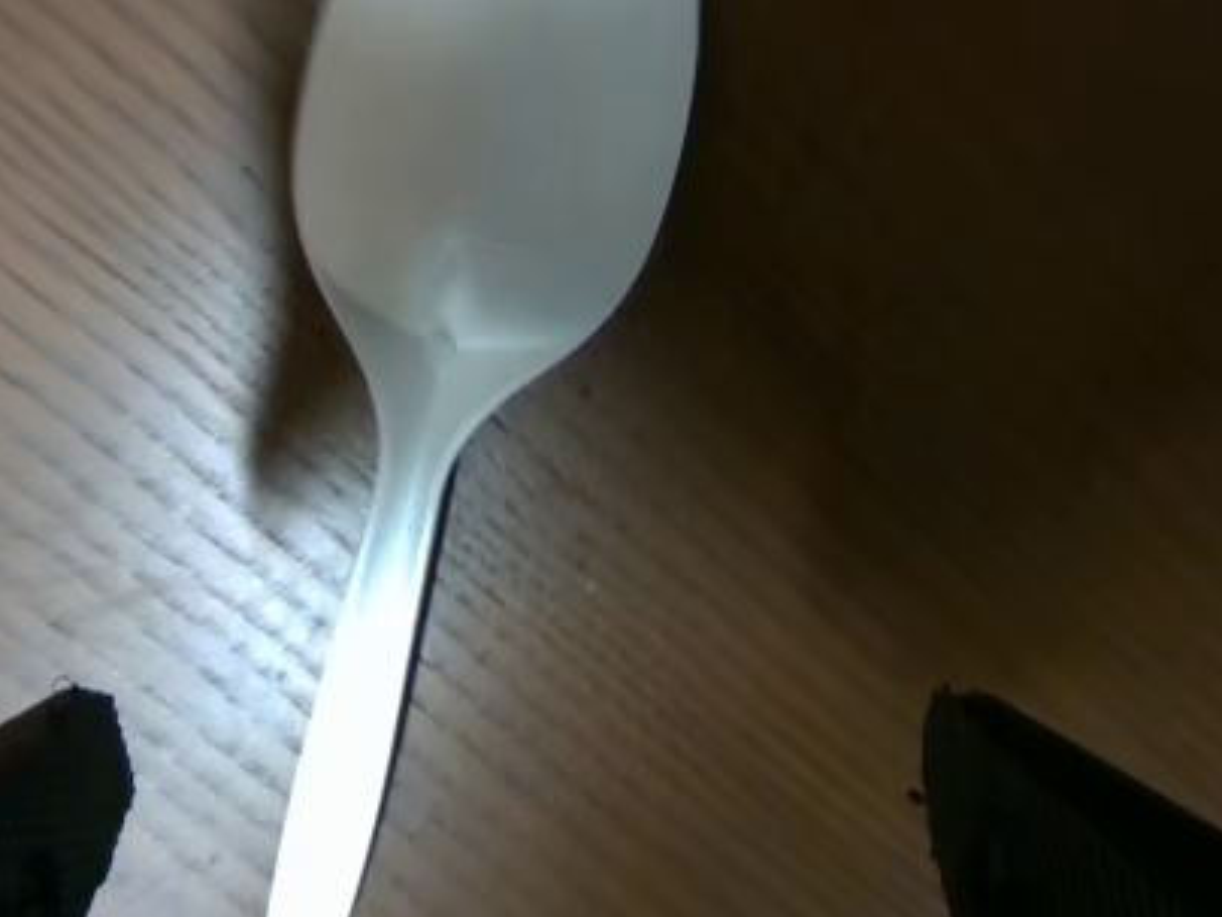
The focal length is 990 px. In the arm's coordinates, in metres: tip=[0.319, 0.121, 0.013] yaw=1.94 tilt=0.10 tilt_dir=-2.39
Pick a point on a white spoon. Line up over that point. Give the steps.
White spoon: pixel (509, 28)
Where the gripper would land: (514, 599)
Error right in the picture ≈ -0.002 m
Error up in the picture ≈ 0.065 m
Picture right, in the arm's axes = (cos(yaw), sin(yaw)) = (cos(1.94), sin(1.94)) = (-0.361, 0.933)
Picture up, in the arm's axes = (-sin(yaw), cos(yaw)) = (-0.933, -0.361)
Move = error right * picture right + error up * picture up = -0.002 * (-0.361, 0.933) + 0.065 * (-0.933, -0.361) = (-0.060, -0.025) m
New position = tip + move = (0.319, 0.121) + (-0.060, -0.025) = (0.259, 0.096) m
Length of the move = sqrt((-0.060)^2 + (-0.025)^2) = 0.065 m
Lined up before the move (within 0.02 m)? 0.065 >= 0.02, so no
